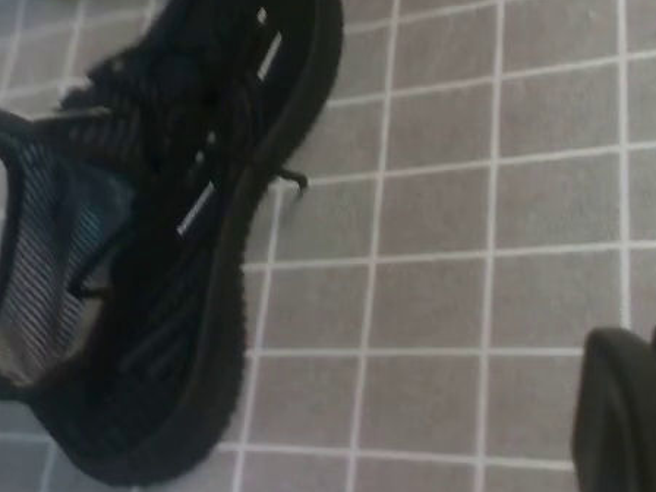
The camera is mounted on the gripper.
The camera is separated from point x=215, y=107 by 38.8 cm.
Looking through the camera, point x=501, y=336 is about 32.3 cm away.
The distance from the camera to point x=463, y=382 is 32.3 cm.
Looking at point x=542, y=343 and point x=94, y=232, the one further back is point x=94, y=232.
